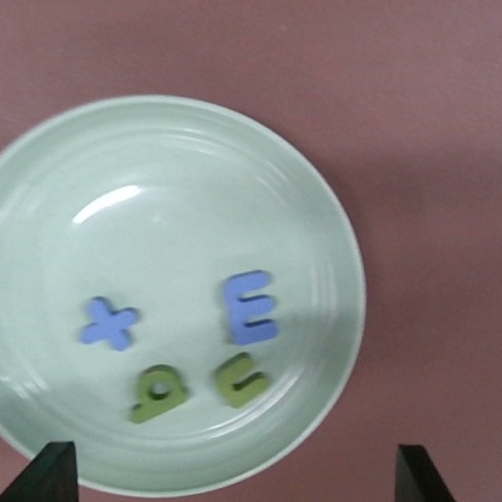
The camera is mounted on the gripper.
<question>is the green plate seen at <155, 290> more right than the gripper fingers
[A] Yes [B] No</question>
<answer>B</answer>
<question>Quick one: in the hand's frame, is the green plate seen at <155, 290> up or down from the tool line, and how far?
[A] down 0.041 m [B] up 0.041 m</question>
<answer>B</answer>
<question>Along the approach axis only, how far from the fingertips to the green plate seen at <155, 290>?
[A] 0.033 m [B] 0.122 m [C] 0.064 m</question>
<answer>B</answer>
